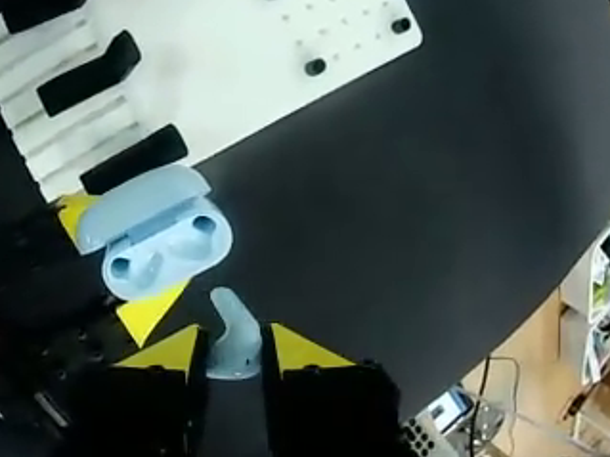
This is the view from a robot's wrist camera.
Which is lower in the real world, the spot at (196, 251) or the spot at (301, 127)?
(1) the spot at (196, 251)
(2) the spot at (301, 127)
2
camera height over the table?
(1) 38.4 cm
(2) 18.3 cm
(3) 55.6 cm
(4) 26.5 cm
4
